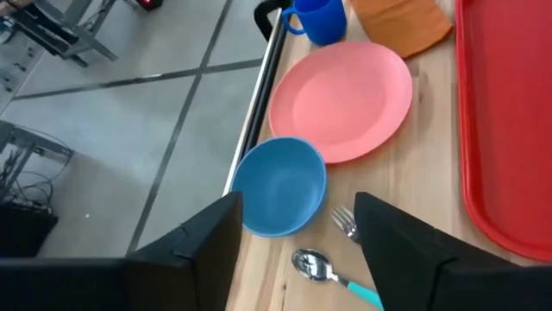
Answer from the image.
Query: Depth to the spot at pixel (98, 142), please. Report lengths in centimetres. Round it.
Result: Roughly 244 cm from the viewpoint.
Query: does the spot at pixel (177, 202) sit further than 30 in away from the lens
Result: yes
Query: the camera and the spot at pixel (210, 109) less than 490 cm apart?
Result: yes
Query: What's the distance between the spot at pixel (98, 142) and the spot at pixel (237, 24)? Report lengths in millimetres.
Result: ~1578 mm
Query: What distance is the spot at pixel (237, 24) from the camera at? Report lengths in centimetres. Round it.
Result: About 228 cm from the camera.
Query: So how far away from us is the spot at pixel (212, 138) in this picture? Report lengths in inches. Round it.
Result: It's roughly 72 in from the lens.
